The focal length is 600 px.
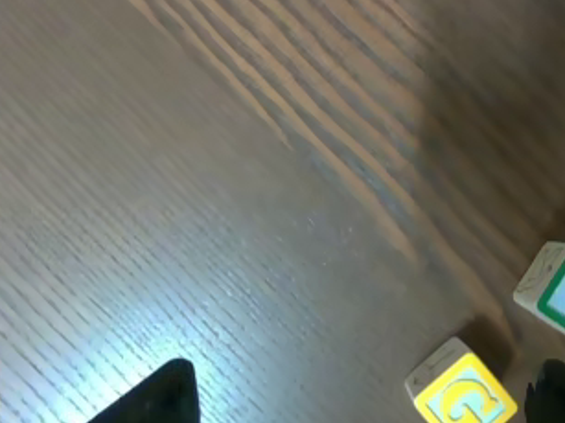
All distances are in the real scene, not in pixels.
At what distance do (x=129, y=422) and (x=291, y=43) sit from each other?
0.692 feet

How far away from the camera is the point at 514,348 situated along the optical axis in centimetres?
25.1

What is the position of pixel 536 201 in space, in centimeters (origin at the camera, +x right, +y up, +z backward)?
(11.2, 0.4, -25.1)

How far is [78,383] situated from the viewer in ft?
0.871

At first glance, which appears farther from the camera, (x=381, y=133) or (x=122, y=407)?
(x=381, y=133)

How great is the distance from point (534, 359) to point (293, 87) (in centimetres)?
15.8

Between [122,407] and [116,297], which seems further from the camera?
[116,297]

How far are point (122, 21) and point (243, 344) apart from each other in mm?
149

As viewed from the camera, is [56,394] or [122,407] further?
[56,394]

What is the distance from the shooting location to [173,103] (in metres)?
0.264

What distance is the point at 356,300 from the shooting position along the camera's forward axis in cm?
25.7

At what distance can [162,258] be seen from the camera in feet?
0.864

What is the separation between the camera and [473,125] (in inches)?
9.99

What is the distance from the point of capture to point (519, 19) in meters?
0.253

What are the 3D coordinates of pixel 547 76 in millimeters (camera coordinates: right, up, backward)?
(118, 60, -251)

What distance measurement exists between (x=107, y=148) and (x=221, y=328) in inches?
3.59

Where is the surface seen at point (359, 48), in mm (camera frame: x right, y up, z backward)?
(34, 72, -258)

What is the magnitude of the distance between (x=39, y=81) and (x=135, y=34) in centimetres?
4.6

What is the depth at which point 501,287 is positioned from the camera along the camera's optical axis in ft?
0.826

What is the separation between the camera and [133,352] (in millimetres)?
264

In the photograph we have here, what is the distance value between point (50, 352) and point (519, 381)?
200 millimetres
